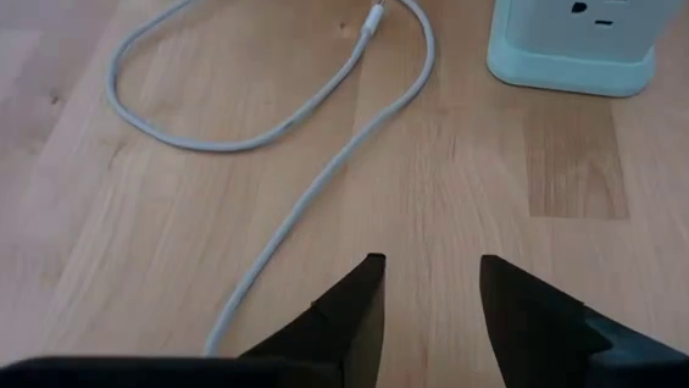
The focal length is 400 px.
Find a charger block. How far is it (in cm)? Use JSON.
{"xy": [573, 29], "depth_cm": 17.8}
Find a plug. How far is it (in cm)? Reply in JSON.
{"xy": [374, 17], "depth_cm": 23.3}
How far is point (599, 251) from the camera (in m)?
0.170
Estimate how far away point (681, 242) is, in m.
0.168
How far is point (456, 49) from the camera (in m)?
0.223
